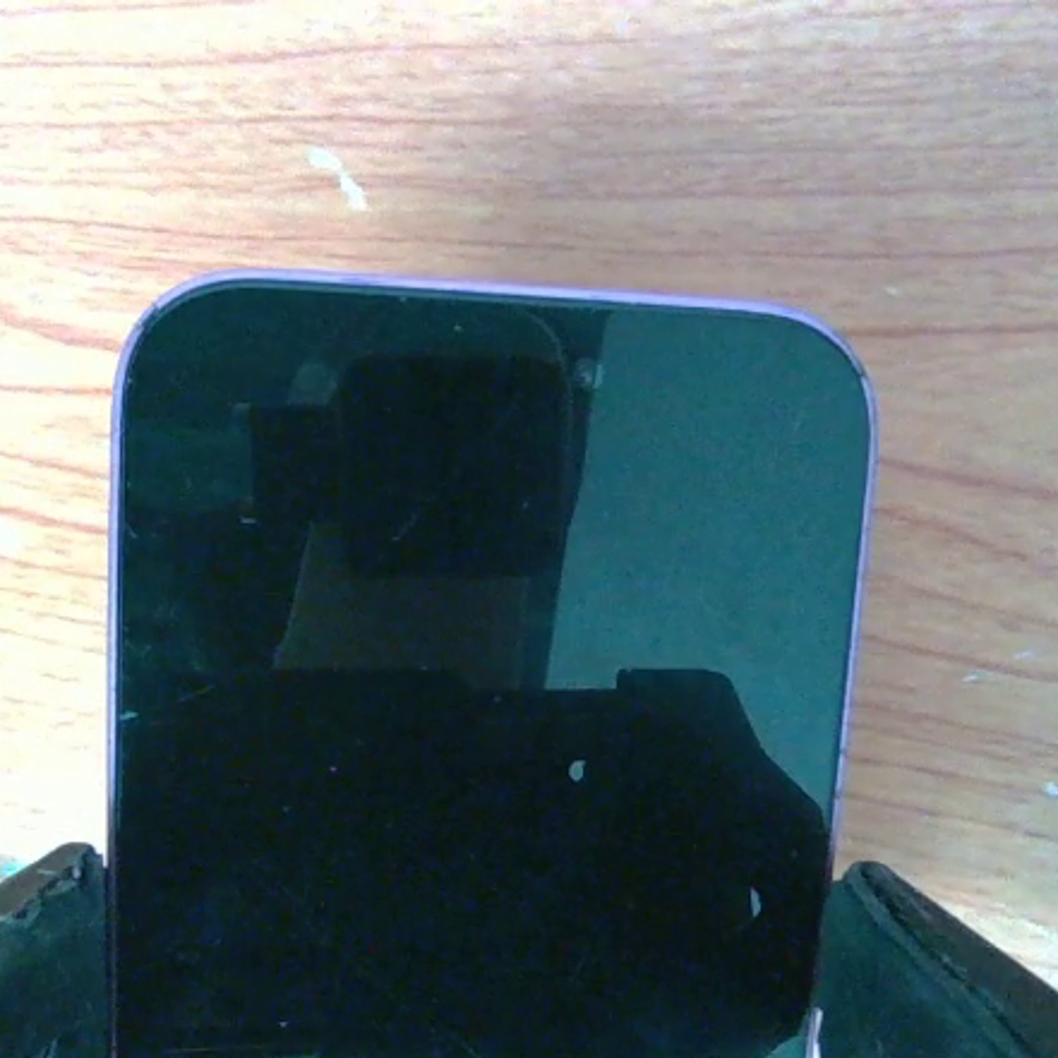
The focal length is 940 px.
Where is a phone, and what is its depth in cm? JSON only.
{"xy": [488, 564], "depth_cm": 8.6}
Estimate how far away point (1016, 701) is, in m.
0.112
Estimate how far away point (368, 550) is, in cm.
8.6
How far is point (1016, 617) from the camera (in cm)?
11.2
